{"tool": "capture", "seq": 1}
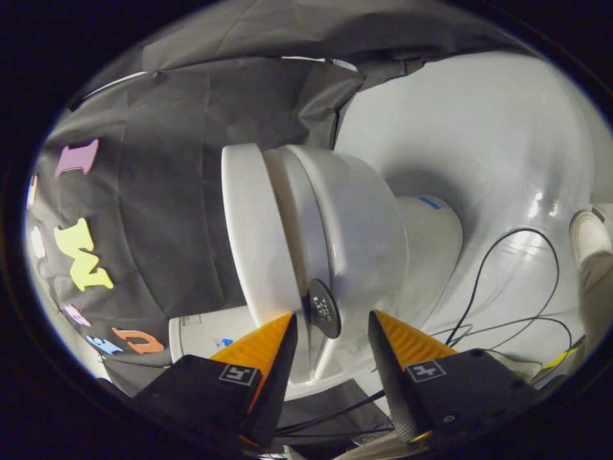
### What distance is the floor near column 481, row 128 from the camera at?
About 11.0 inches

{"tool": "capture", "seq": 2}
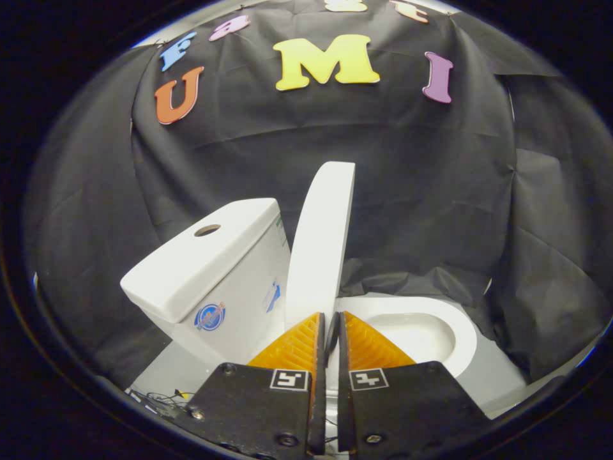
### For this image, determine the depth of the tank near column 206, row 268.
About 9.2 inches

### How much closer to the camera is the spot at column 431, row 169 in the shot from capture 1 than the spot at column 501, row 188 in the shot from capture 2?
5.9 inches

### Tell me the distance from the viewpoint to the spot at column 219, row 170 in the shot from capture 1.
About 31.4 inches

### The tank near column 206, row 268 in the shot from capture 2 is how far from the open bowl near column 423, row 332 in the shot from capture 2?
About 21.7 inches

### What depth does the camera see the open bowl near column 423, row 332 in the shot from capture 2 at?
About 16.9 inches

